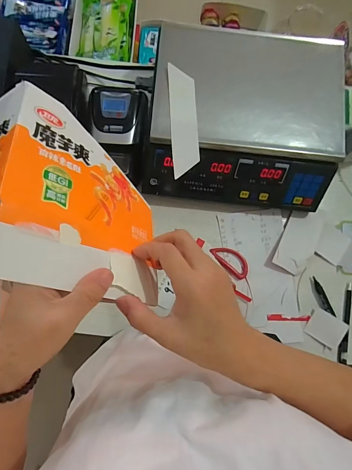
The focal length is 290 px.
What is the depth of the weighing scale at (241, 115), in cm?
54.1
